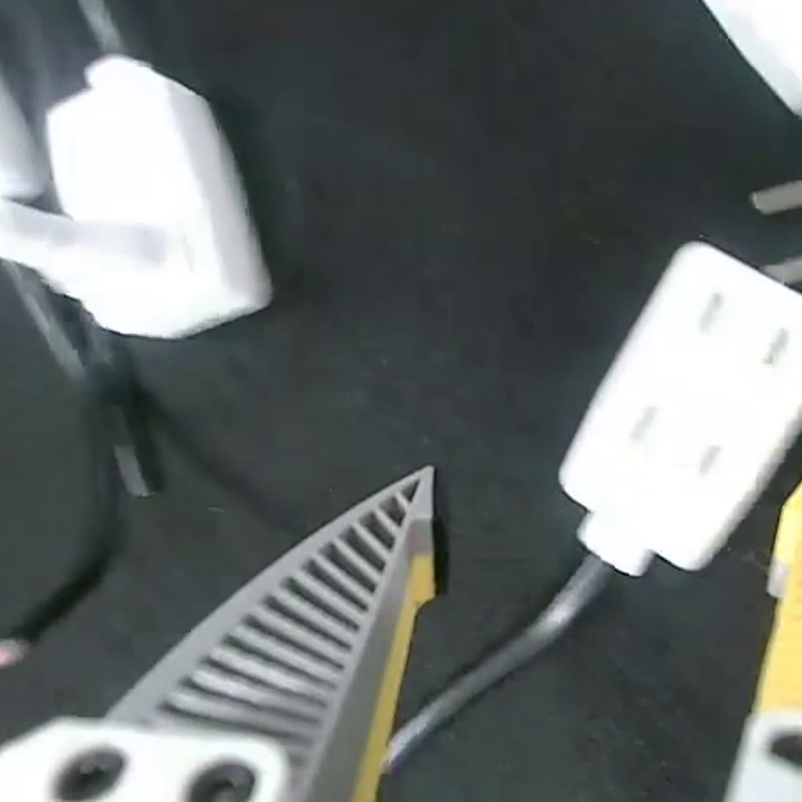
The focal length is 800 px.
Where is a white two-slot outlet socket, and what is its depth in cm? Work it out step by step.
Pixel: (705, 405)
Edge pixels: (633, 527), (774, 282)
Size in the image = √((774 - 633)² + (527 - 282)²) = 283 px
Real size ≈ 4.8 cm
Distance = focal length × real size / size in the image = 800 × 4.8 / 283 = 13.6 cm
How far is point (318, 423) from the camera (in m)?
0.174
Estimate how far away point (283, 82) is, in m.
0.174
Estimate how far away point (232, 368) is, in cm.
18.0
